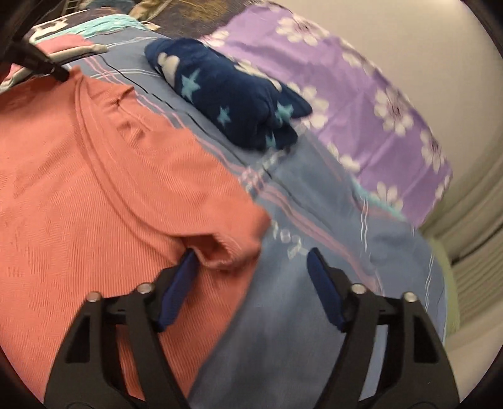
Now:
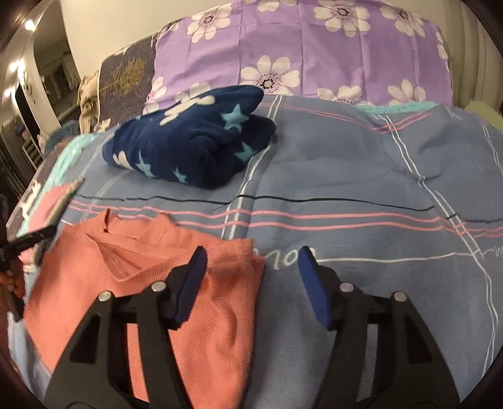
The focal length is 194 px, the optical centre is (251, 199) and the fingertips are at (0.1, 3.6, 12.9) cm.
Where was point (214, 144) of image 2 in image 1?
[266, 117]
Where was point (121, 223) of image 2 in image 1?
[139, 107]
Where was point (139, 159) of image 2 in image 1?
[192, 74]
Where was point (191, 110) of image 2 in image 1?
[265, 80]
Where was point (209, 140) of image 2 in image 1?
[267, 111]
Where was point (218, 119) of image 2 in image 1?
[275, 103]
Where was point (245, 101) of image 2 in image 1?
[297, 108]
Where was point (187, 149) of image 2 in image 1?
[251, 102]
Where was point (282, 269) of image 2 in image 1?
[276, 240]
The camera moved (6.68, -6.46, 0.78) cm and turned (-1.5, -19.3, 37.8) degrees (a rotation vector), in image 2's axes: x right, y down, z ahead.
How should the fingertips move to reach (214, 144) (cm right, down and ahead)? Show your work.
Match in image 1: (266, 117)
Lens distortion: small
Without the rotation = (266, 117) rotated by (1.5, 19.3, -37.8) degrees = (271, 95)
Disparity in x = 271 - 214 = 57 px
Pixels from centre = 271 - 251 = 20 px
Depth = (focal length * move right - pixels from centre * move ahead) / disparity = (194 * 6.68 - 20 * 0.78) / 57 = (1295.92 - 15.6) / 57 = 1280.32 / 57 = 22.5 cm
Right of the camera: about -4.5 cm
Down from the camera: about -6.7 cm
From the fingertips = (right, down, depth) - fingertips = (-4.5, -6.7, 22.5) - (0.1, 3.6, 12.9) = (-4.6, -10.3, 9.6) cm
If I closed now, would that point be between the fingertips? no
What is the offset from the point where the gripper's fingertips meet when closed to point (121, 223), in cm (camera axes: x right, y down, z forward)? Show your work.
Match in image 1: (139, 107)
Lens distortion: large, but it has little effect on this depth
Without the rotation = (139, 107) rotated by (1.5, 19.3, -37.8) degrees = (182, 172)
Disparity in x = 182 - 121 = 61 px
Pixels from centre = 182 - 251 = -69 px
Depth = (focal length * move right - pixels from centre * move ahead) / disparity = (194 * 6.68 - (-69) * 0.78) / 61 = (1295.92 - (-53.82)) / 61 = 1349.74 / 61 = 22.1 cm
Right of the camera: about -17.9 cm
Down from the camera: about 3.2 cm
From the fingertips = (right, down, depth) - fingertips = (-17.9, 3.2, 22.1) - (0.1, 3.6, 12.9) = (-18.0, -0.4, 9.2) cm
If I closed now, would that point be between the fingertips? no
